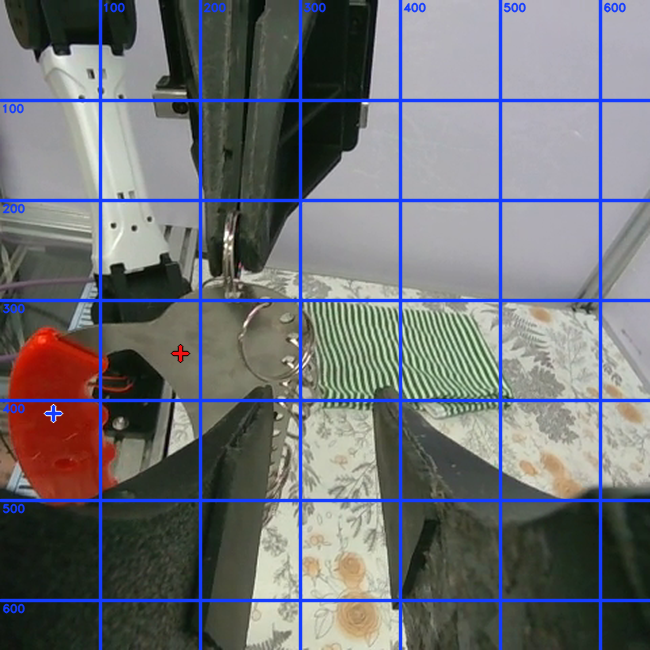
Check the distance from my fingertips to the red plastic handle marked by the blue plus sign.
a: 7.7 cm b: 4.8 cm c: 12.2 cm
a
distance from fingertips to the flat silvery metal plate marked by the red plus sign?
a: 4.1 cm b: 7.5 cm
a
